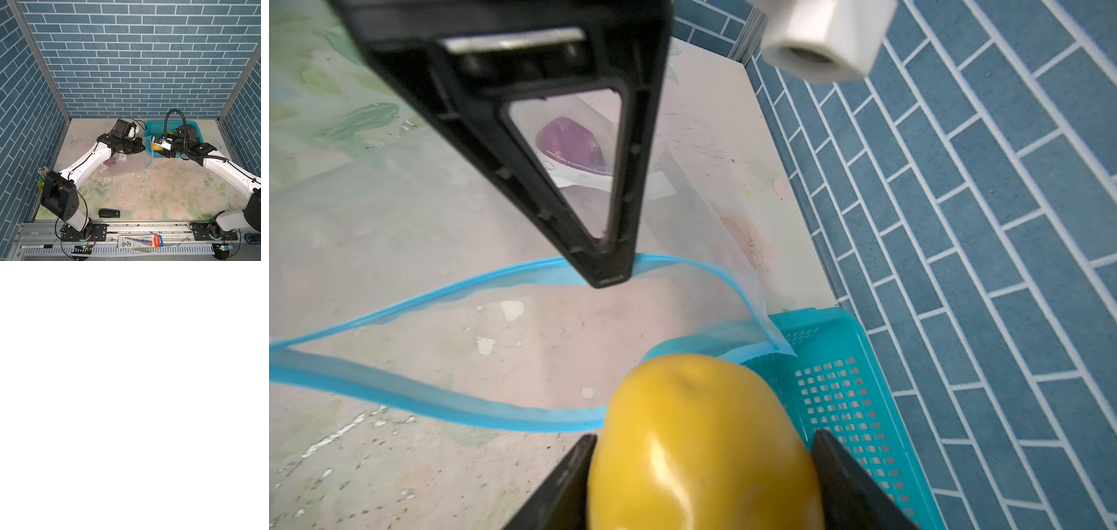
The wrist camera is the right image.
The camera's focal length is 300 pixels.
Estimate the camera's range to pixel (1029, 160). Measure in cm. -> 33 cm
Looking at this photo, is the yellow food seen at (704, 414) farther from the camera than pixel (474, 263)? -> No
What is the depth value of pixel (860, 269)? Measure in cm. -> 50 cm
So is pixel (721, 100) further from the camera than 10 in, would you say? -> Yes
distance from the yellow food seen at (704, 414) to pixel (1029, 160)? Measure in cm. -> 46 cm
